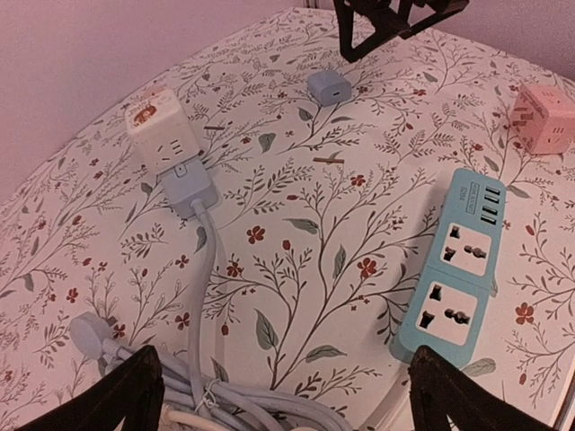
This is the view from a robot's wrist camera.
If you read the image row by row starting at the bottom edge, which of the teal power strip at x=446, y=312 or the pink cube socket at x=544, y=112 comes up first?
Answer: the teal power strip
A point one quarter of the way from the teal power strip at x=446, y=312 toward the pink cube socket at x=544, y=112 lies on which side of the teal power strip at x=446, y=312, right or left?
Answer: right
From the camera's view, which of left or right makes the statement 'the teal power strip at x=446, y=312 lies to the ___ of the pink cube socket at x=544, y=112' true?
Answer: left
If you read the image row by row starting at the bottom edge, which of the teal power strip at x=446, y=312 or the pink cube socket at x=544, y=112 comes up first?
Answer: the teal power strip
